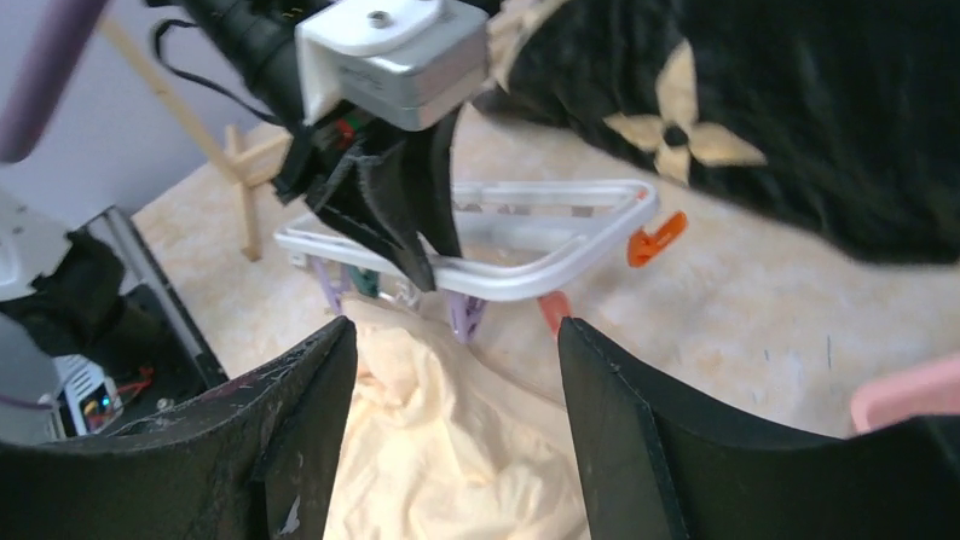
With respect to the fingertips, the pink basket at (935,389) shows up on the right side of the frame.
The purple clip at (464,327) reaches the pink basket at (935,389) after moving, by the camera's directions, 24 cm right, 2 cm down and 8 cm back.
